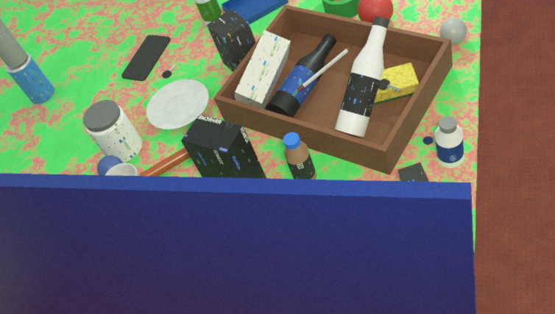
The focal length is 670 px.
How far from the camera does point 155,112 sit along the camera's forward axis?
151.8 centimetres

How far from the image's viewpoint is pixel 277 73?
4.636 ft

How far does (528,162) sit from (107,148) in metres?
1.439

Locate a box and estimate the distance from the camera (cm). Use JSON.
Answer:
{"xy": [263, 70], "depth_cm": 136.5}

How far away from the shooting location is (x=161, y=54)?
5.411 ft

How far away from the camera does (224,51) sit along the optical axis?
149.6cm

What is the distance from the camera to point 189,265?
3.023ft

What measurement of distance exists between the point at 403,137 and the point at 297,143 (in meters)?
0.210

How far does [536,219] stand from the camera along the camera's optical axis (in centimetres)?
208.7

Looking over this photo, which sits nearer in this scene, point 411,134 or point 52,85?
point 411,134

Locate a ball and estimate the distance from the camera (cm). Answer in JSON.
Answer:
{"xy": [453, 30], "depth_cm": 138.7}

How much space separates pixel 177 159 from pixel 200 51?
34.5cm

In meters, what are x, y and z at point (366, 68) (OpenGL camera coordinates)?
(0.171, 0.170, -1.277)

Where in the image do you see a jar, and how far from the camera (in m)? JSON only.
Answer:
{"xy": [112, 130], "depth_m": 1.380}

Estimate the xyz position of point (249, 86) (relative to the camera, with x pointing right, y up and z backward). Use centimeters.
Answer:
(-5.6, 14.3, -135.6)

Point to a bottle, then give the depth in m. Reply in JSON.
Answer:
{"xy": [298, 157], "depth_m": 1.235}

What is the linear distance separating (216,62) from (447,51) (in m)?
0.544

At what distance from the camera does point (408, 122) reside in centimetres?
127.3

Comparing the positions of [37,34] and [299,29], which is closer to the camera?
[299,29]

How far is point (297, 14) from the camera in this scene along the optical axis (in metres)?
1.520

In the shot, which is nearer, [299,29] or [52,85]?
[299,29]
